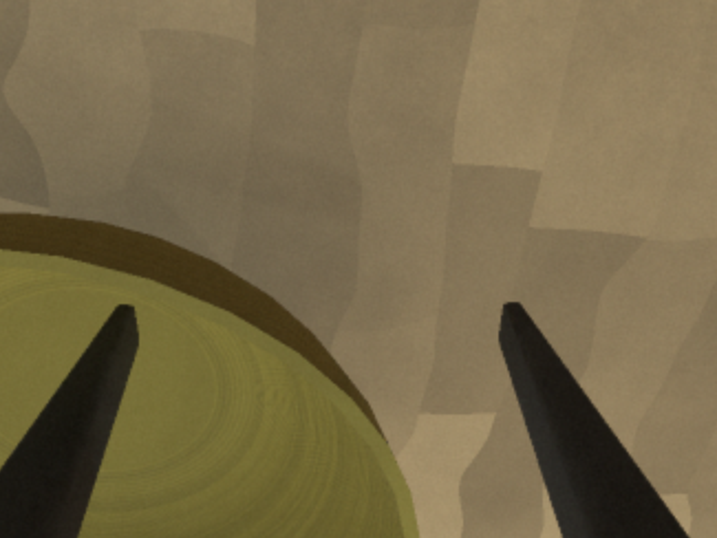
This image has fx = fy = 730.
Is it more than 100 millimetres from the camera to the spot at pixel x=314, y=289? Return a boolean.
=> True
What depth does the camera see the spot at pixel x=1, y=409 at? Roughly is fine.
=> Around 193 millimetres.
Is it the spot at pixel x=707, y=497 or the spot at pixel x=49, y=294 that's farther from the camera?
=> The spot at pixel x=707, y=497.
Along the viewing direction, how far away is the spot at pixel x=285, y=446? Roughly is fine.
=> Around 194 millimetres.
How far from the camera would you say the spot at pixel x=444, y=140 is? Roughly is fine.
=> Around 160 millimetres.
Let me know the depth of the spot at pixel x=477, y=488. Roughly is fine.
=> Around 229 millimetres.
